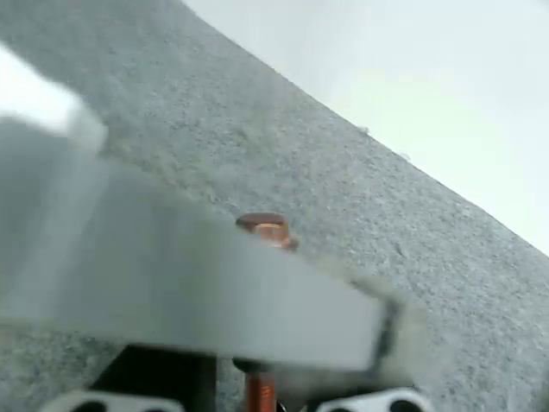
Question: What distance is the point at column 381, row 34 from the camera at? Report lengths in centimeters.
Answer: 47.0cm.

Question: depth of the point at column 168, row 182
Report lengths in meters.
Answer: 0.309m.

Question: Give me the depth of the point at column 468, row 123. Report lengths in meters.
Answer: 0.437m.

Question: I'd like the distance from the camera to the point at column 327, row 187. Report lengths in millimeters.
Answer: 381mm.

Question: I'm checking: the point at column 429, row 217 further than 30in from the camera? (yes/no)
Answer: No.

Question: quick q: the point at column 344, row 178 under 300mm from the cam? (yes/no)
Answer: No.

